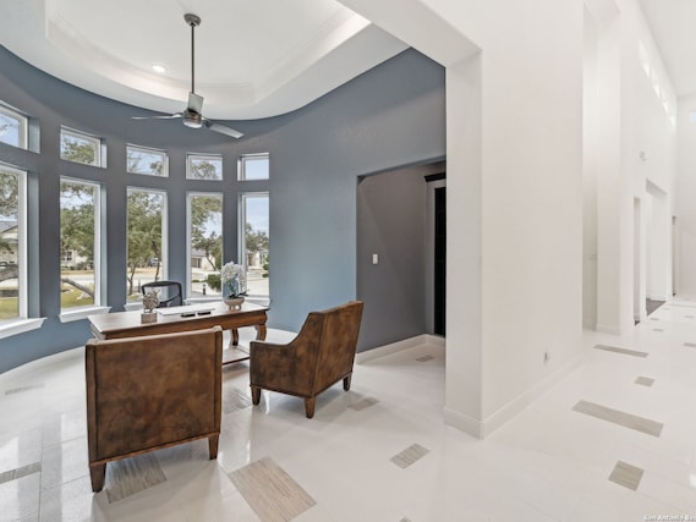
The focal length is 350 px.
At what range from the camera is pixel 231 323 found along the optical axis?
380cm

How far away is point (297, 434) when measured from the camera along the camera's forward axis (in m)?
2.59

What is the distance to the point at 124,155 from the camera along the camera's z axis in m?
5.24

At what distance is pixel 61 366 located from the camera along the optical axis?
13.9 ft

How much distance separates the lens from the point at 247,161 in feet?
20.1

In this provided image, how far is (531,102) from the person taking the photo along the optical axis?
2952 millimetres

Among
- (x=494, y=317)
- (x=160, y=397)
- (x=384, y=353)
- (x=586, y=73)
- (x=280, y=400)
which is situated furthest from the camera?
(x=586, y=73)

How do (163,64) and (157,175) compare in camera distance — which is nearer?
(163,64)

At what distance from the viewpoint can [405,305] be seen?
4761 mm

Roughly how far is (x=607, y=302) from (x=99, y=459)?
6.25 metres

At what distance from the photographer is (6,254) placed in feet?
13.4

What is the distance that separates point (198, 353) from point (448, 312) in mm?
1732

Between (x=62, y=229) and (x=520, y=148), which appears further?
(x=62, y=229)

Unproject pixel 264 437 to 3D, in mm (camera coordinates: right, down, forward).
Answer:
(-600, 1278, 2566)

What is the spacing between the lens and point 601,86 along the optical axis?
5.19m

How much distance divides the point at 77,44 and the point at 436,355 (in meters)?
5.56

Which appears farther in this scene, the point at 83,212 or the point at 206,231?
the point at 206,231

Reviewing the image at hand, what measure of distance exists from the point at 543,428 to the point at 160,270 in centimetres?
558

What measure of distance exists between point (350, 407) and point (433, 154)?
2.43 m

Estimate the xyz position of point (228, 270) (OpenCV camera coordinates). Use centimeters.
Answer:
(-134, 11, 399)

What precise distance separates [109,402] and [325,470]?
51.1 inches

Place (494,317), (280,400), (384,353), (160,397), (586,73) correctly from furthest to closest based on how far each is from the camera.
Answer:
(586,73) → (384,353) → (280,400) → (494,317) → (160,397)

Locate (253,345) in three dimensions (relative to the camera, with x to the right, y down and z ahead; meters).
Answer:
(-0.79, 0.71, 3.00)
